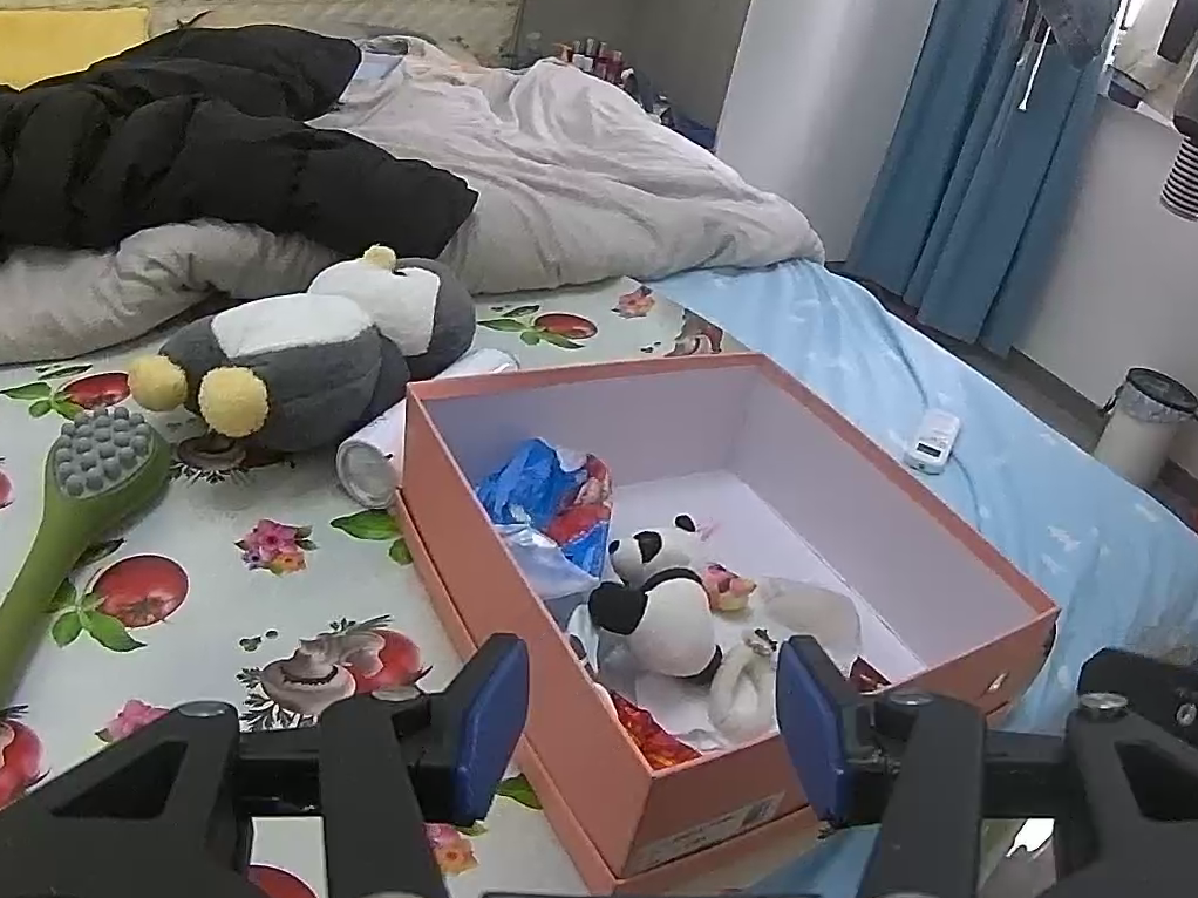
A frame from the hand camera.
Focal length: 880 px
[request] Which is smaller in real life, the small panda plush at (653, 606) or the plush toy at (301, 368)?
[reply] The small panda plush.
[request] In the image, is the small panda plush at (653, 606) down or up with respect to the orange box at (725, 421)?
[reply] Down.
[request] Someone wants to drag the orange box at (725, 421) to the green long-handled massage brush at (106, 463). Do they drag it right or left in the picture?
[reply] Left.
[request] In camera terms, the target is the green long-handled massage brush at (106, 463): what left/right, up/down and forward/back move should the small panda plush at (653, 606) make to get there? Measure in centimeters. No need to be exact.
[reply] 39 cm left, 8 cm up, 2 cm forward.
